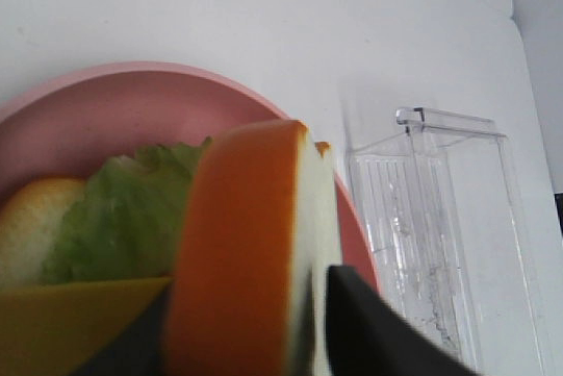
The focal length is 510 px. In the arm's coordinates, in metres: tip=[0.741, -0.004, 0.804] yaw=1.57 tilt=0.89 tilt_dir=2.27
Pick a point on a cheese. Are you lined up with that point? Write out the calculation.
Cheese: at (36, 349)
Where the gripper would land, going straight down: (95, 285)
Gap right in the image ≈ -0.035 m
Gap up in the image ≈ -0.011 m
Image right, in the arm's axes = (cos(yaw), sin(yaw)) = (cos(1.57), sin(1.57)) = (0.001, 1.000)
Image up, in the arm's axes = (-sin(yaw), cos(yaw)) = (-1.000, 0.001)
Move = gap right × image right + gap up × image up = -0.035 × (0.001, 1.000) + (-0.011) × (-1.000, 0.001) = (0.011, -0.035) m
Target = tip + move = (0.741, -0.004) + (0.011, -0.035) = (0.752, -0.039) m
Length of the move = √(0.011² + (-0.035)²) = 0.037 m
Lined up (within 0.02 m)? 0.037 ≥ 0.02, so no
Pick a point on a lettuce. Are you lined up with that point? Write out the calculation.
Lettuce: at (130, 212)
Where the gripper would land, going straight down: (95, 285)
Gap right in the image ≈ -0.009 m (as if seen from straight overhead; perspective puts the point's pixel right of the landing spot)
Gap up in the image ≈ 0.023 m
Image right, in the arm's axes = (cos(yaw), sin(yaw)) = (cos(1.57), sin(1.57)) = (0.001, 1.000)
Image up, in the arm's axes = (-sin(yaw), cos(yaw)) = (-1.000, 0.001)
Move = gap right × image right + gap up × image up = -0.009 × (0.001, 1.000) + 0.023 × (-1.000, 0.001) = (-0.023, -0.009) m
Target = tip + move = (0.741, -0.004) + (-0.023, -0.009) = (0.718, -0.013) m
Length of the move = √((-0.023)² + (-0.009)²) = 0.025 m
Lined up (within 0.02 m)? 0.025 ≥ 0.02, so no
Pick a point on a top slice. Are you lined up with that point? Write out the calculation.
Top slice: at (234, 286)
Where the gripper would land, going straight down: (95, 285)
Gap right in the image ≈ -0.032 m (as if seen from straight overhead; perspective puts the point's pixel right of the landing spot)
Gap up in the image ≈ 0.006 m
Image right, in the arm's axes = (cos(yaw), sin(yaw)) = (cos(1.57), sin(1.57)) = (0.001, 1.000)
Image up, in the arm's axes = (-sin(yaw), cos(yaw)) = (-1.000, 0.001)
Move = gap right × image right + gap up × image up = -0.032 × (0.001, 1.000) + 0.006 × (-1.000, 0.001) = (-0.006, -0.032) m
Target = tip + move = (0.741, -0.004) + (-0.006, -0.032) = (0.735, -0.036) m
Length of the move = √((-0.006)² + (-0.032)²) = 0.033 m
Lined up (within 0.02 m)? 0.033 ≥ 0.02, so no
